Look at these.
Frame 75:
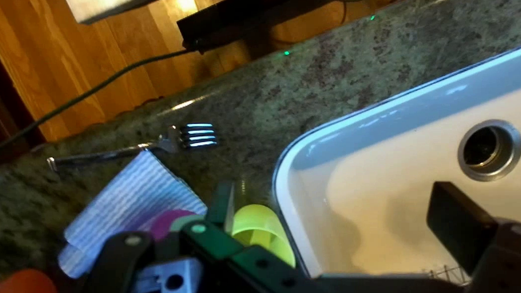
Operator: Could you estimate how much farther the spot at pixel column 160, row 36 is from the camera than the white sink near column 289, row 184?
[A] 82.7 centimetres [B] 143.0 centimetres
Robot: A
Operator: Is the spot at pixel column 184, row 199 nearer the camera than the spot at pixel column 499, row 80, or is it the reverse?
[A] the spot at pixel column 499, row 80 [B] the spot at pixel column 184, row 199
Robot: B
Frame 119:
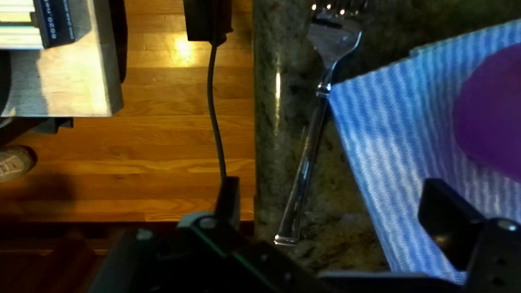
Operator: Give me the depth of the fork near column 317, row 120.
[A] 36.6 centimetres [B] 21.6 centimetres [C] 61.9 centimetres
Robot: B
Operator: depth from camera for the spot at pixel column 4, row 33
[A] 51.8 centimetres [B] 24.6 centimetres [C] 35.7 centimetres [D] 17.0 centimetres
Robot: B
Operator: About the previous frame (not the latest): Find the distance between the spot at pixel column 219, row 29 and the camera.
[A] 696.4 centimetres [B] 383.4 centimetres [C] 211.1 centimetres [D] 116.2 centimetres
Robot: D
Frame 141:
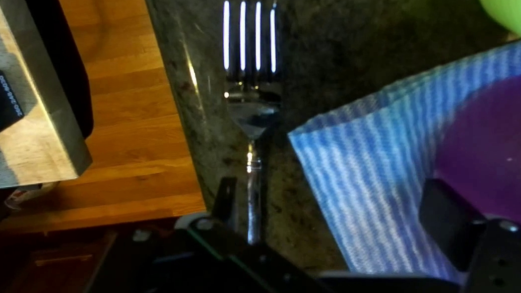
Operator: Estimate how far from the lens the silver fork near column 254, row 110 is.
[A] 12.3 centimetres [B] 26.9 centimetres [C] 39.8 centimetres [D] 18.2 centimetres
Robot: D
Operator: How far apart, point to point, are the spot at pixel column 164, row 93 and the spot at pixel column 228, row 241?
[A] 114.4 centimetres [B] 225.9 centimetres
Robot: A
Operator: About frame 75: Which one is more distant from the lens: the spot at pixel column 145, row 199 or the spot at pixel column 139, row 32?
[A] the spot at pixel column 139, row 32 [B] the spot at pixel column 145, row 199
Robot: A
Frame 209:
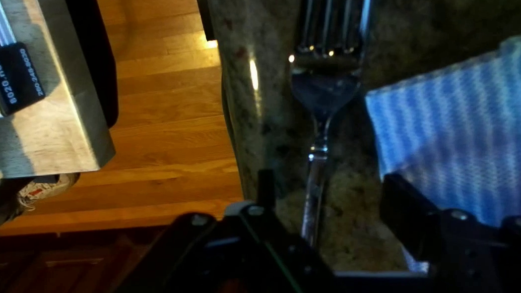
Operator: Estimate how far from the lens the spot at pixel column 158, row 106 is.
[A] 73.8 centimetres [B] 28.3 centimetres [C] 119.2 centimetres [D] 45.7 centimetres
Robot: C
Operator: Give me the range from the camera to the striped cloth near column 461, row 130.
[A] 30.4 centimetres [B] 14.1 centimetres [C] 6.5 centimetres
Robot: B
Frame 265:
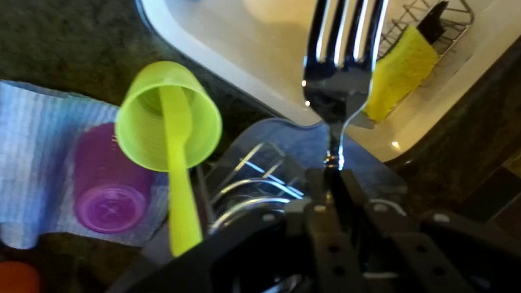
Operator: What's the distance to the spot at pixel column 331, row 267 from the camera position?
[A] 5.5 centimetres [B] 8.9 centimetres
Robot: B
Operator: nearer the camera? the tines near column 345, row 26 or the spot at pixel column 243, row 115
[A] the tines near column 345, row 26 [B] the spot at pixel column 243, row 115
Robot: A
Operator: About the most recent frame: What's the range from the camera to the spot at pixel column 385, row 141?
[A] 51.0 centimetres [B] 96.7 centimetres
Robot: A
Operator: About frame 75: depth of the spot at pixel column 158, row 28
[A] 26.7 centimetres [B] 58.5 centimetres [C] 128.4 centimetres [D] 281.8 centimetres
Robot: C
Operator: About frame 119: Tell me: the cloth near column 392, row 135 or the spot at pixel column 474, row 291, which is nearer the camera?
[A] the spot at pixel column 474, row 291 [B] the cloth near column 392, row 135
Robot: A
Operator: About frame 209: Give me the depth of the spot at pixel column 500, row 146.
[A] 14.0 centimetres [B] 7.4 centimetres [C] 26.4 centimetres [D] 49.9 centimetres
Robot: A
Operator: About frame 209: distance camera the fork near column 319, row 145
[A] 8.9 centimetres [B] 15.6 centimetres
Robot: B
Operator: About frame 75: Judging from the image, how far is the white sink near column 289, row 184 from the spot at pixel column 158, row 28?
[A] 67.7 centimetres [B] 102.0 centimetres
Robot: B
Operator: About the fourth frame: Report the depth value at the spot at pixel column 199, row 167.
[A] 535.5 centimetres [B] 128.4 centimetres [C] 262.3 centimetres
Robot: B
